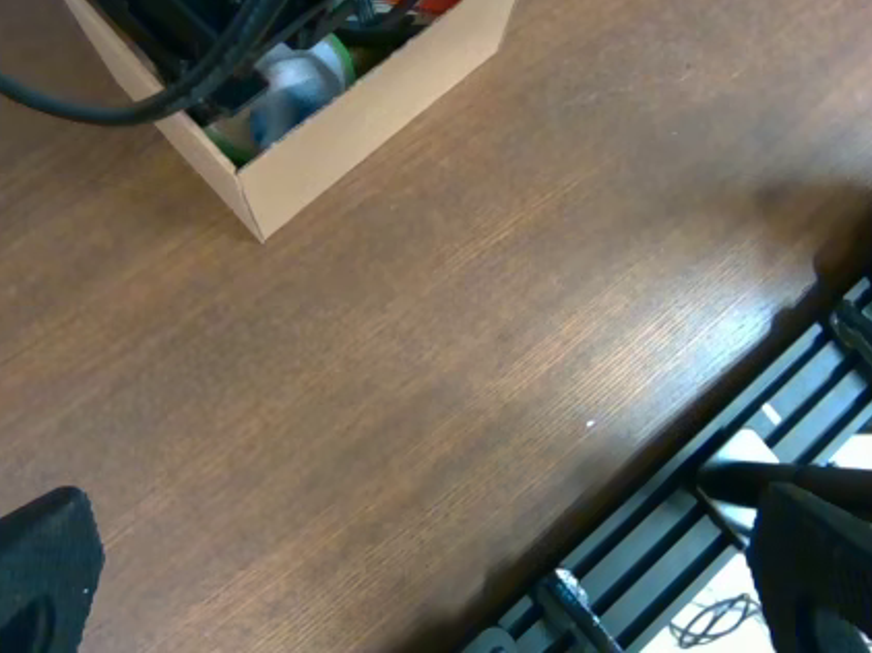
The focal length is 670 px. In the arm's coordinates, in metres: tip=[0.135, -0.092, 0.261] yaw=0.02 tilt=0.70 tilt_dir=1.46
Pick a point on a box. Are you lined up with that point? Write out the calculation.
Box: at (273, 187)
Spot straight below the gripper: (374, 464)
Gap right in the picture ≈ -0.053 m
Gap up in the picture ≈ 0.129 m
Picture right, in the arm's axes = (cos(yaw), sin(yaw)) = (cos(0.02), sin(0.02)) = (1.000, 0.020)
Picture up, in the arm's axes = (-sin(yaw), cos(yaw)) = (-0.020, 1.000)
Move = gap right · picture right + gap up · picture up = -0.053 · (1.000, 0.020) + 0.129 · (-0.020, 1.000) = (-0.056, 0.128) m
Target = tip + move = (0.135, -0.092) + (-0.056, 0.128) = (0.079, 0.036) m
Distance to move = √((-0.056)² + 0.128²) = 0.140 m
Lined up (within 0.02 m)? 0.140 ≥ 0.02, so no
